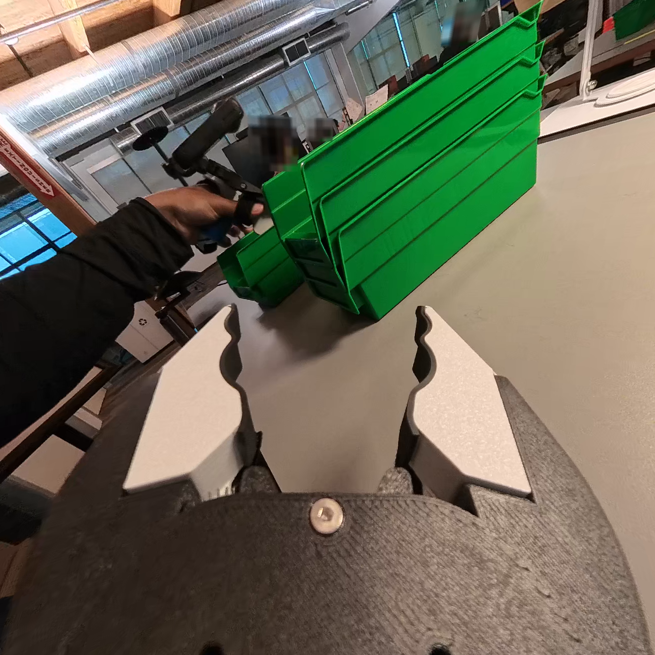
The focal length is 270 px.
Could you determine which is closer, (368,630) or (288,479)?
(368,630)

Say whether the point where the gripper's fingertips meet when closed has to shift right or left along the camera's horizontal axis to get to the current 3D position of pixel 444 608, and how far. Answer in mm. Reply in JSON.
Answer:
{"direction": "right", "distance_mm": 19}

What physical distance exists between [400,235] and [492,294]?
92 millimetres

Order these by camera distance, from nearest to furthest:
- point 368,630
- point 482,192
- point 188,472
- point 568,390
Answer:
point 368,630 → point 188,472 → point 568,390 → point 482,192

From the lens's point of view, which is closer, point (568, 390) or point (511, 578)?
point (511, 578)

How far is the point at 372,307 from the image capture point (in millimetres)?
267

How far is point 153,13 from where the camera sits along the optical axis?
380.6cm

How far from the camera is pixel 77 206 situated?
7.516 ft

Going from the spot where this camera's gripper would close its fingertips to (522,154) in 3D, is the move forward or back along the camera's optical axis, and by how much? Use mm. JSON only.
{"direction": "forward", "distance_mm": 142}

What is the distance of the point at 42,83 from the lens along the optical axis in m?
3.097

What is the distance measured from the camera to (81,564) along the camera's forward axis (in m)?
0.047

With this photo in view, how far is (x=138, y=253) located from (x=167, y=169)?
12.5cm

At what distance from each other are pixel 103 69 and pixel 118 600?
17.306 feet

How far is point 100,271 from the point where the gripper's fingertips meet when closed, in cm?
32.4

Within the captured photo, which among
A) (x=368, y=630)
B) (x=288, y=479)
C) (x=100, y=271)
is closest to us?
(x=368, y=630)

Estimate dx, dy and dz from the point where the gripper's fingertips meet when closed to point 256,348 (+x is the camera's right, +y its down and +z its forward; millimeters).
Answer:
(-93, 43, 214)

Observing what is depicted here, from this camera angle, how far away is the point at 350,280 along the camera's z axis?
0.789ft

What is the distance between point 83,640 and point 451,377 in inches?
3.64

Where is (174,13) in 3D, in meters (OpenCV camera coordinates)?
(-1.986, -4.081, 3.567)

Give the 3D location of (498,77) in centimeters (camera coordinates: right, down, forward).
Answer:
(15.2, -22.2, 24.4)

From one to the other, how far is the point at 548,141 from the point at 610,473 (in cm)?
49.6

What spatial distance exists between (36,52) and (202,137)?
17.188 feet

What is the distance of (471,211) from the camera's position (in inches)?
11.03

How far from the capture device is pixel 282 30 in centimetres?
478.9

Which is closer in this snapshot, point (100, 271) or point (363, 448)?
point (363, 448)

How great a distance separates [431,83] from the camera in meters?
0.211

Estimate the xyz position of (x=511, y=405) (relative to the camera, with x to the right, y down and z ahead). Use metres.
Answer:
(0.053, 0.022, 0.079)
